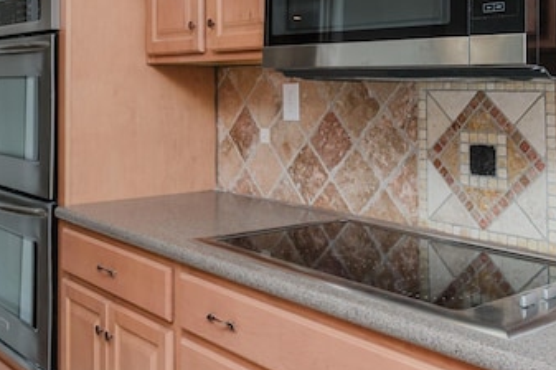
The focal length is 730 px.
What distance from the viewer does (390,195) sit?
2040 millimetres

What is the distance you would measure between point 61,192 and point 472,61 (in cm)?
142

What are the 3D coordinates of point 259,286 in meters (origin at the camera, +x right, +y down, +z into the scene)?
(-0.04, 0.21, 1.49)

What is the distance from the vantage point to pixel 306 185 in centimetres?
231

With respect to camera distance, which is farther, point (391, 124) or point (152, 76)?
point (152, 76)

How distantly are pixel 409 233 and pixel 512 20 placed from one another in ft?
2.40

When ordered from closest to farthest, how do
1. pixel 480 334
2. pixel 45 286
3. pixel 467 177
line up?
1. pixel 480 334
2. pixel 467 177
3. pixel 45 286

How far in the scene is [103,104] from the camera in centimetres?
235

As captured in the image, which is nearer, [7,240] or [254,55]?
[254,55]

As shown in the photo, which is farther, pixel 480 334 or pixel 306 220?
pixel 306 220

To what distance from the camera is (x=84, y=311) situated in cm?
217

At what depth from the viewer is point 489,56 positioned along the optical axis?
4.47 ft

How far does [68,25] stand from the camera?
226 cm

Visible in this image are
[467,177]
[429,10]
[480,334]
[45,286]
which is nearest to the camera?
[480,334]

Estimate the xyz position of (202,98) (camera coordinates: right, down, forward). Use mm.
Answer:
(-272, -311, 2622)

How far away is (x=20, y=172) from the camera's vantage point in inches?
96.7

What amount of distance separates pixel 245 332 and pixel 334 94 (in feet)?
2.93

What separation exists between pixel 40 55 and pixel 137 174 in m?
0.49

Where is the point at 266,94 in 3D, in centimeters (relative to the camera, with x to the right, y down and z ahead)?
(-4, -30, 244)

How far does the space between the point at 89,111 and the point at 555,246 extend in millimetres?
1431

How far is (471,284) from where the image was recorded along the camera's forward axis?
144cm

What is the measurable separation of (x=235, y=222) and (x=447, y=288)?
79 cm

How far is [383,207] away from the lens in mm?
2062
